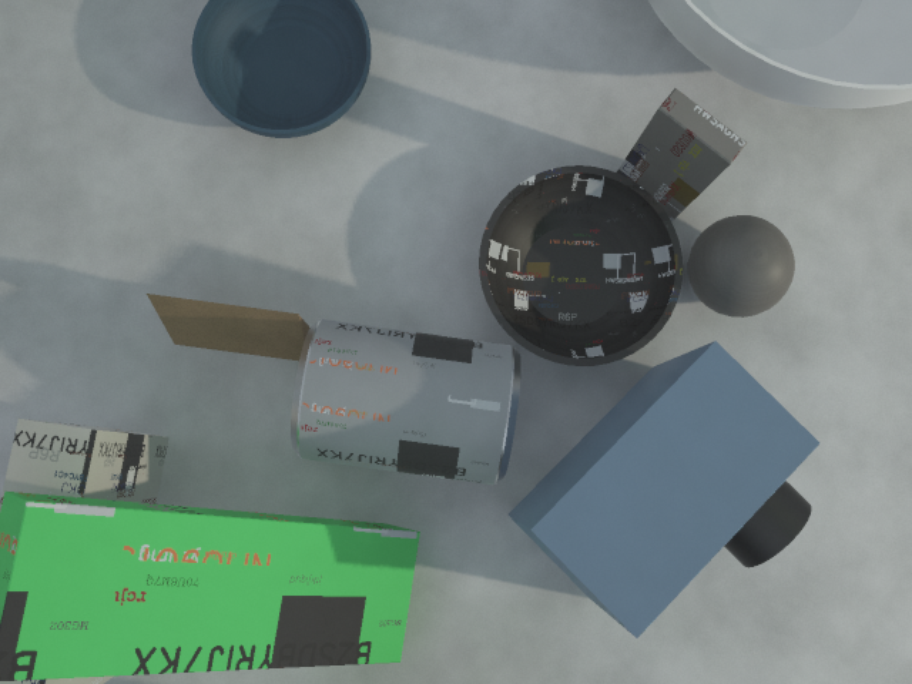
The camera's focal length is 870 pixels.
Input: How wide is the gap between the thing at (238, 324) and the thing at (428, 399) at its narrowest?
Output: 0.005 meters
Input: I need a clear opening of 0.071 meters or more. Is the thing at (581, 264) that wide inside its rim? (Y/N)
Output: Y
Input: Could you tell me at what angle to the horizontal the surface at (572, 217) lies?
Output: 39°
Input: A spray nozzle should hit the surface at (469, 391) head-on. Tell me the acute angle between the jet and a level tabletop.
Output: 79°
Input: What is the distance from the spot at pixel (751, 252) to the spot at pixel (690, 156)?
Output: 0.064 meters
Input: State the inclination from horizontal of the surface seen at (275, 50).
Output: 0°
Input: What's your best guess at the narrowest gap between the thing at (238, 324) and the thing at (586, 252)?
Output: 0.097 meters
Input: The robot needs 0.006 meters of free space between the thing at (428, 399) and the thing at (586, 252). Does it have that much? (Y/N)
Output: N
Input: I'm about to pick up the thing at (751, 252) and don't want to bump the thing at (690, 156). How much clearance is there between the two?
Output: 0.016 meters
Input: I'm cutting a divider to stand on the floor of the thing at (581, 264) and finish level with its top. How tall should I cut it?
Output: 0.029 meters
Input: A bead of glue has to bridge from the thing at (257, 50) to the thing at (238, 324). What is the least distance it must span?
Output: 0.103 meters
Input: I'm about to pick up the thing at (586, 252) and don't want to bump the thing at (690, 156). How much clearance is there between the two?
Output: 0.007 meters
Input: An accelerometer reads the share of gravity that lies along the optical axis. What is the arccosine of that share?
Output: 8°
